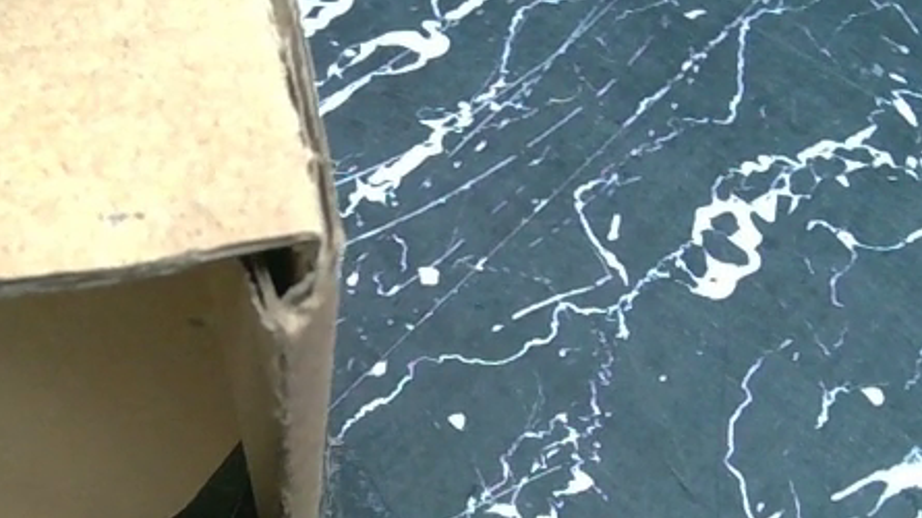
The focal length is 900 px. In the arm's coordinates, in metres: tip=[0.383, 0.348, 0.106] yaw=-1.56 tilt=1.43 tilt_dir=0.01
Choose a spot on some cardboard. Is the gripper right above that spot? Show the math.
Cardboard: pixel (40, 27)
Spot straight below the gripper: (289, 459)
Offset right in the picture ≈ -0.021 m
Offset up in the picture ≈ 0.000 m
Picture right, in the arm's axes = (cos(yaw), sin(yaw)) = (cos(-1.56), sin(-1.56)) = (0.011, -1.000)
Picture up, in the arm's axes = (-sin(yaw), cos(yaw)) = (1.000, 0.011)
Move = offset right * picture right + offset up * picture up = -0.021 * (0.011, -1.000) + 0.000 * (1.000, 0.011) = (0.000, 0.021) m
Target = tip + move = (0.383, 0.348) + (0.000, 0.021) = (0.383, 0.369) m
Distance to move = sqrt(0.000^2 + 0.021^2) = 0.021 m
Lined up (within 0.02 m)? 0.021 >= 0.02, so no
